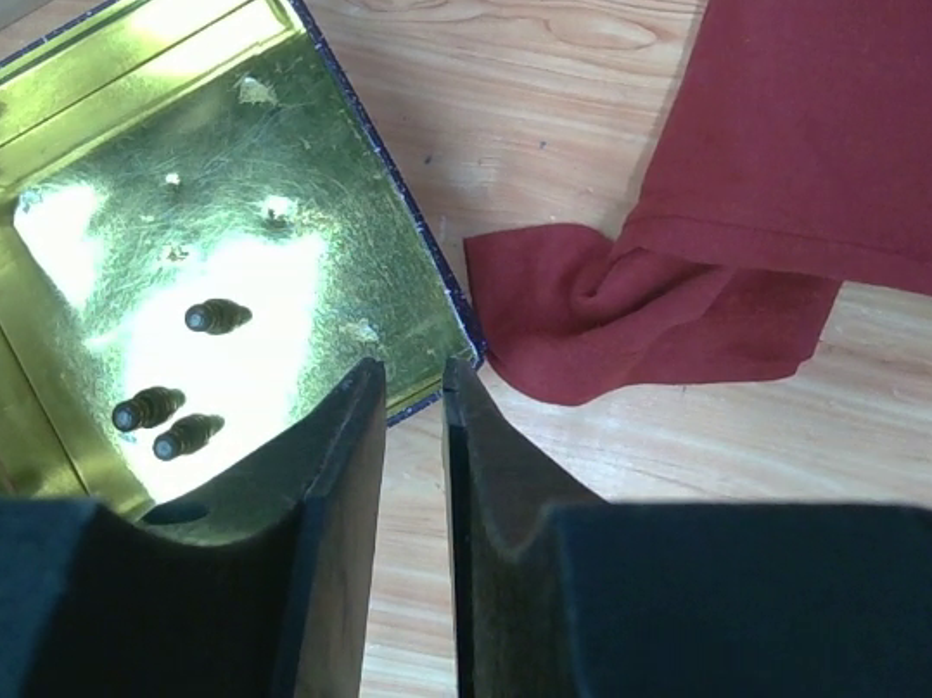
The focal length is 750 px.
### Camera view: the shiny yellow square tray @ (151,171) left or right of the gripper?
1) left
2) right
1)

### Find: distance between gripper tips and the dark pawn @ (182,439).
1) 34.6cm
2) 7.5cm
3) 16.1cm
3)

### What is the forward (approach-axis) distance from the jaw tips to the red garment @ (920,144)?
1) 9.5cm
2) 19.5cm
1)

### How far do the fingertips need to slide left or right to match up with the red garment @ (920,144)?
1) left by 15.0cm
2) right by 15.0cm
2)

